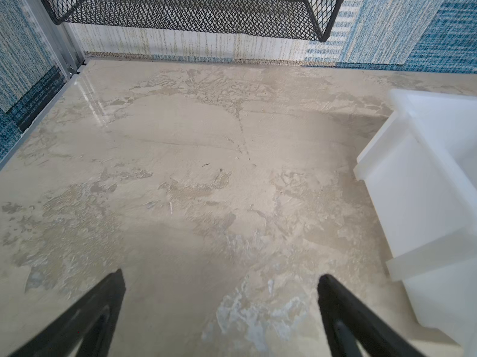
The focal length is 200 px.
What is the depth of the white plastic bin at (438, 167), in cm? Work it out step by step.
Real size ≈ 16.7 cm
Edges: (438, 93), (438, 328)
Apparent size = 328 − 93 = 235 px
Depth = focal length × real size ÷ apparent size = 200 × 16.7 ÷ 235 = 14.2 cm
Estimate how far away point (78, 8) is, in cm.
25.7
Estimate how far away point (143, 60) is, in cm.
36.6
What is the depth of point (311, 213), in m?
0.195
